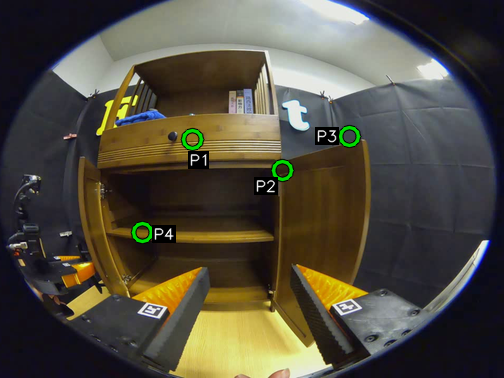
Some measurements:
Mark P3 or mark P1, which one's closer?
mark P1

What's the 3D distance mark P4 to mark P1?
around 372 mm

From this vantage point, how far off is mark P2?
around 404 mm

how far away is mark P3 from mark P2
around 970 mm

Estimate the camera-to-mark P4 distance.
around 449 mm

